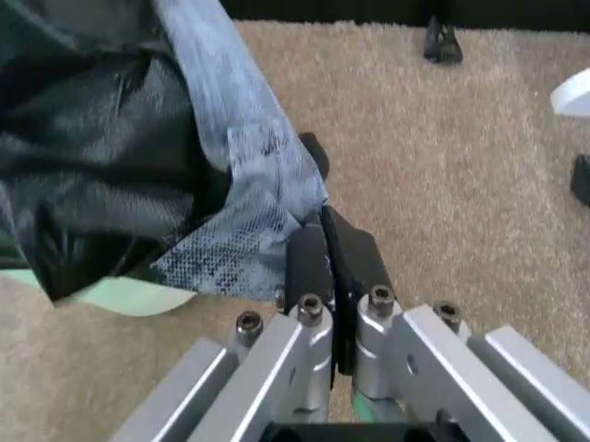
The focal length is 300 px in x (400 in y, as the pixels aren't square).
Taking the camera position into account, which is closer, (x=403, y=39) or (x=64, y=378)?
(x=64, y=378)

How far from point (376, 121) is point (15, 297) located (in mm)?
454

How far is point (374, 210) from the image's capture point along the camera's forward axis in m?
0.348

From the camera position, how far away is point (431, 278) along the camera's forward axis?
0.322 meters

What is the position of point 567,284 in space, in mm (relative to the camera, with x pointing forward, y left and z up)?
(312, -295, -49)

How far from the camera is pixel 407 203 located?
0.349m

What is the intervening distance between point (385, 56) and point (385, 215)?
7.29 inches

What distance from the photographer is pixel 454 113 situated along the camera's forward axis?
38.5cm

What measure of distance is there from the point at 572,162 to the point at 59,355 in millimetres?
609

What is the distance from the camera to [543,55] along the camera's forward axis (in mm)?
409

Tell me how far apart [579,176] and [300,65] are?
35.4 centimetres

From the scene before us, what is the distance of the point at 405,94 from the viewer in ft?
1.300

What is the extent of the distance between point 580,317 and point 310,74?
1.216 feet

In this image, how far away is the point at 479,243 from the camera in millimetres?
331

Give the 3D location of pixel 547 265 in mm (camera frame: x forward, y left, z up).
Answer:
(320, -279, -35)

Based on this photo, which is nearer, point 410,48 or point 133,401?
point 133,401

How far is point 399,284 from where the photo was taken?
1.053 ft

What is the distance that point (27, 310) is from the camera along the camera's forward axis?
32.7 cm

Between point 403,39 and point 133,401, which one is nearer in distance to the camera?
point 133,401

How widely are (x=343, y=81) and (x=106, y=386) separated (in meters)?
0.388

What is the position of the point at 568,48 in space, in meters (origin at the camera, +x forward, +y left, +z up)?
(0.412, -0.389, 0.183)
